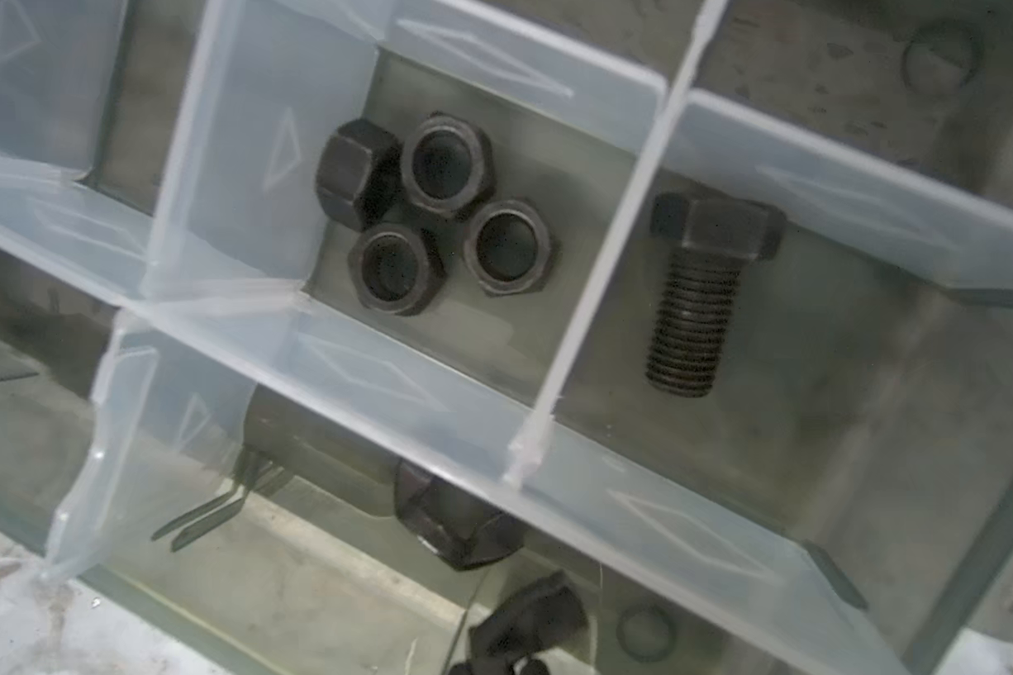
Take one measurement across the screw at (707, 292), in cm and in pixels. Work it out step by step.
Real span ≈ 4.1 cm
Edge pixels: (695, 397), (719, 196)
Span in pixels = √((719 − 695)² + (397 − 196)²) = 202 px
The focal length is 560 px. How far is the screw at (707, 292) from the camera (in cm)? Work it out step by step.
Depth = focal length × real span ÷ span in pixels = 560 × 4.1 ÷ 202 = 11.4 cm
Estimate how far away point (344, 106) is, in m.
0.135
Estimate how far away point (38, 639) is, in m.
0.195
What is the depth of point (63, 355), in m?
0.176
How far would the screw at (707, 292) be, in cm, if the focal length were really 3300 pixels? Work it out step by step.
Depth = focal length × real span ÷ span in pixels = 3300 × 4.1 ÷ 202 = 67.0 cm
